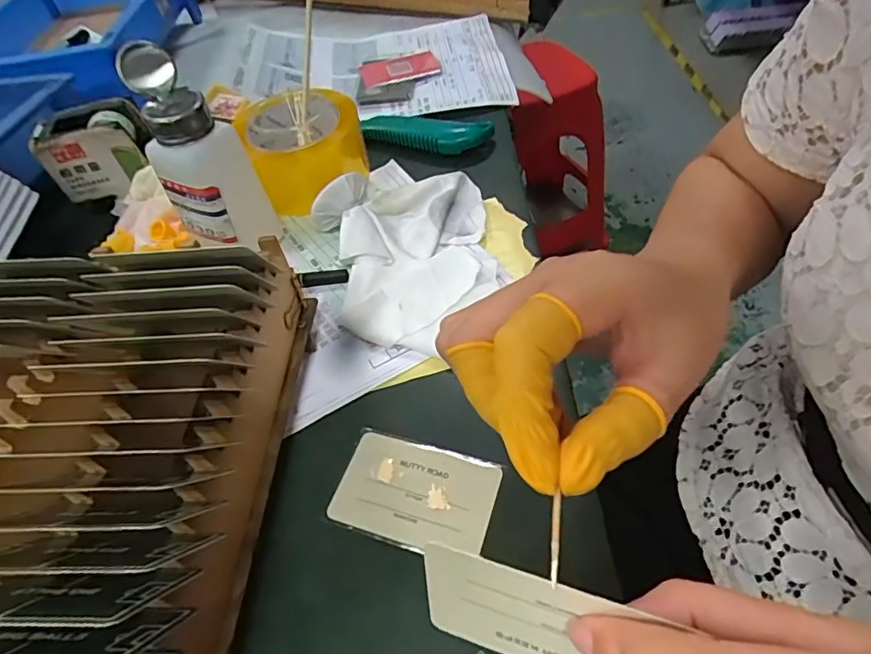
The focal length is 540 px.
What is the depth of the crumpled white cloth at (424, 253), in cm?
39.6
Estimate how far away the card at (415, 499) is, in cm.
29.0
